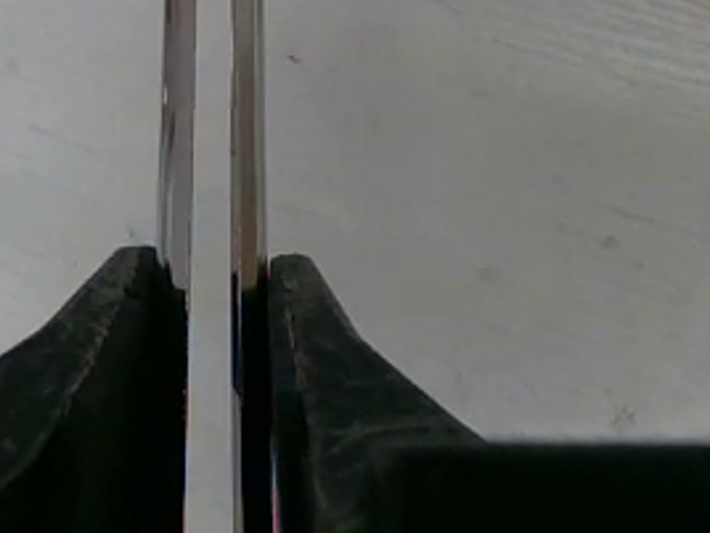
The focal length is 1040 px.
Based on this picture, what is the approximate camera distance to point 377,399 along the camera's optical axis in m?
0.095

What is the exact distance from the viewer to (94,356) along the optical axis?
10.1 cm

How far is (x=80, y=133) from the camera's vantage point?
0.988 feet

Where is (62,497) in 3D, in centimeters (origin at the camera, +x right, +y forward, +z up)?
(-1.8, 6.5, -1.4)

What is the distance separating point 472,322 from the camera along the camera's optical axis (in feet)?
0.922

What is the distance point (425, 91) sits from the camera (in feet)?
0.903

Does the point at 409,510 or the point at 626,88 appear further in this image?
the point at 626,88

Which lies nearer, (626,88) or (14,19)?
(626,88)

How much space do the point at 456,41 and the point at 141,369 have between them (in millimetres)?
191

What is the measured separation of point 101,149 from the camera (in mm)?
300

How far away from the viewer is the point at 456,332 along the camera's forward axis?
0.926 ft

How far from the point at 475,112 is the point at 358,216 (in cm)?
4.2

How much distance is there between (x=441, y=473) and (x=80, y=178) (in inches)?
11.14

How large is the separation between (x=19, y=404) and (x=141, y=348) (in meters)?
0.018

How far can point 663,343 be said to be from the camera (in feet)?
0.887

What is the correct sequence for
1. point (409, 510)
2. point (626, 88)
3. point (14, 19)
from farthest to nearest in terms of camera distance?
1. point (14, 19)
2. point (626, 88)
3. point (409, 510)

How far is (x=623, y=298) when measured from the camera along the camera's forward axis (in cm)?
27.1

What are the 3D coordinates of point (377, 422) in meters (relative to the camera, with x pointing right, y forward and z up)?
(0.002, 0.088, -0.013)

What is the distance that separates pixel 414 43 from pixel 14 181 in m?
0.129

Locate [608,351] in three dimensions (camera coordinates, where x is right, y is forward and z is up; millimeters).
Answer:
(63, 274, -21)

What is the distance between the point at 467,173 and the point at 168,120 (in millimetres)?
87

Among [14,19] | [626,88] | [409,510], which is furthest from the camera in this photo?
[14,19]
